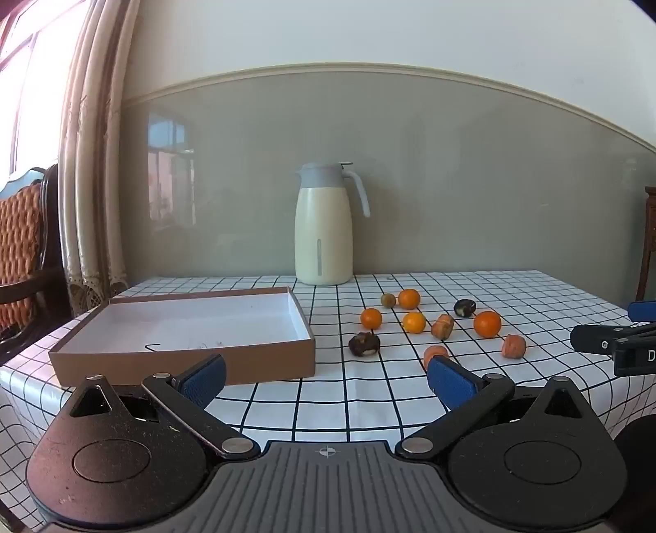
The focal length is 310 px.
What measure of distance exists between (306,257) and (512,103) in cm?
78.0

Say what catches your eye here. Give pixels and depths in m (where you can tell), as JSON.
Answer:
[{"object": "shallow brown cardboard box", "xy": [185, 357], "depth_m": 0.289}, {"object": "cream thermos jug", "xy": [324, 224], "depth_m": 0.655}, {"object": "wooden chair", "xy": [25, 254]}, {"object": "checked tablecloth", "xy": [328, 406], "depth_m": 0.281}]

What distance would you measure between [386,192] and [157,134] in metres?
0.675

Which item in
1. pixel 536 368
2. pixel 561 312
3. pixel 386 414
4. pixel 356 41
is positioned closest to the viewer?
pixel 386 414

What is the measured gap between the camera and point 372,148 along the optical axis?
2.394 ft

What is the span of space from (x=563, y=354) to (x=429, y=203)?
1.771 ft

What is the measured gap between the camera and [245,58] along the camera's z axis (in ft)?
2.196

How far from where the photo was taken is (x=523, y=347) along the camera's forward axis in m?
0.328

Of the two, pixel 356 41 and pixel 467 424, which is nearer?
pixel 467 424

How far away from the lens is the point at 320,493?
0.047 meters

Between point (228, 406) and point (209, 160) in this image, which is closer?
point (228, 406)

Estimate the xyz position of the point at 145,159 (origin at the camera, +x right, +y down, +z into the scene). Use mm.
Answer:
(-533, -362, 728)

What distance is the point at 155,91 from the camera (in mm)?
680

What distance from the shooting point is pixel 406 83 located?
684 millimetres

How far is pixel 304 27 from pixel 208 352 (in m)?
0.876

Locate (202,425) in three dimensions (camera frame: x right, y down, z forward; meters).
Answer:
(-0.031, 0.035, 0.066)

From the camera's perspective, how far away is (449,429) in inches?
2.57

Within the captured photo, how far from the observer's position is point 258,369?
1.035ft
